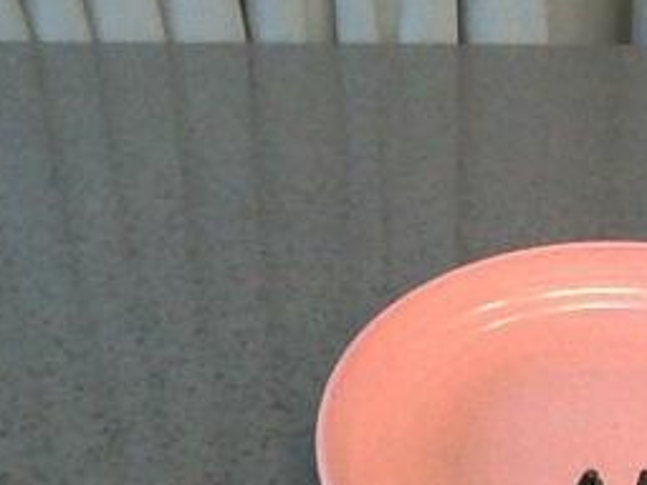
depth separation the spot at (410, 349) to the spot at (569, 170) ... 16.4 centimetres
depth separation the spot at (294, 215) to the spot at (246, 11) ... 22.1 centimetres
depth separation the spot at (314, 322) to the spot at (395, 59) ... 26.2 centimetres
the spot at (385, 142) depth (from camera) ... 54.7 centimetres
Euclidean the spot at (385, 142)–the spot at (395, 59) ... 12.9 centimetres
